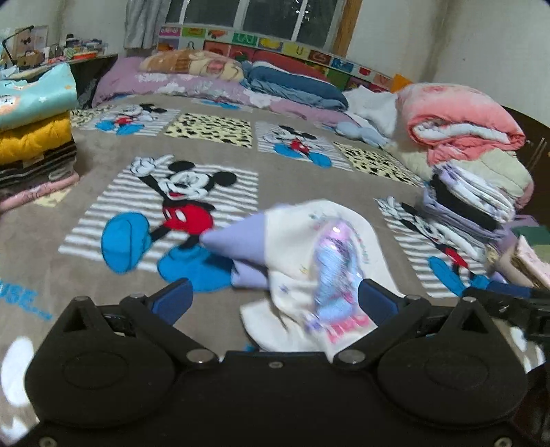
**Measure pixel (397, 222) to pixel (154, 212), straight line. In meters, please. Digits only.**
0.513

**What's the depth to pixel (106, 89)? In meters, please. Digits only.**
1.031

**Compare the depth of pixel (296, 334) and pixel (154, 212); which is closer to the camera?**
pixel (296, 334)

**From this vantage point, how far off is pixel (293, 270)? In meters, please. Digits only.**
0.290

